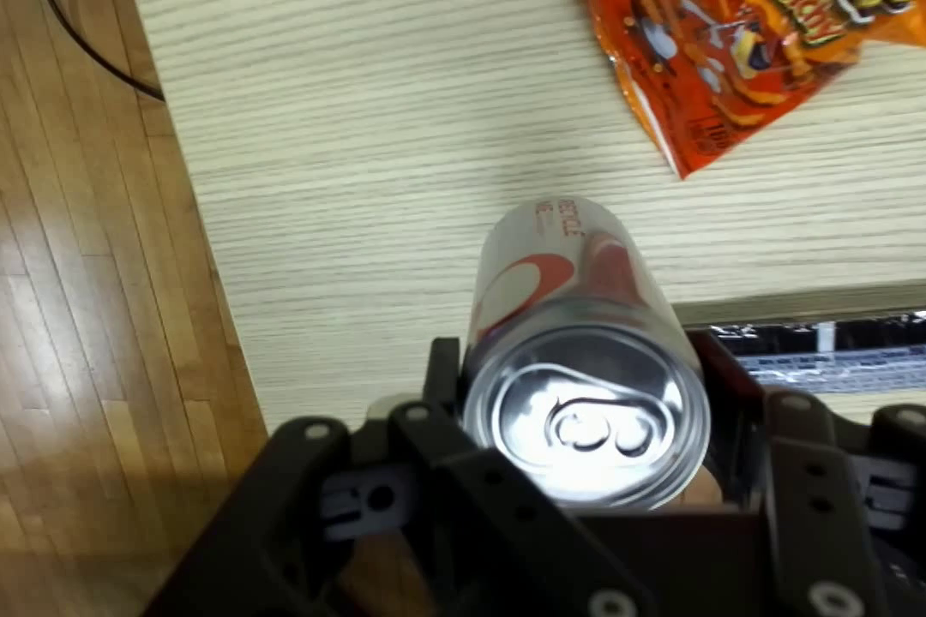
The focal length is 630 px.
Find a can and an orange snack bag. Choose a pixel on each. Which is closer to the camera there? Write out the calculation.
Can: at (585, 397), depth ≈ 13.7 cm
Orange snack bag: at (722, 61), depth ≈ 20.0 cm
Depths: 13.7 < 20.0
Closer: can
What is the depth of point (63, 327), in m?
1.221
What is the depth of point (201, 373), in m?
1.233
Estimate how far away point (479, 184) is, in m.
0.272
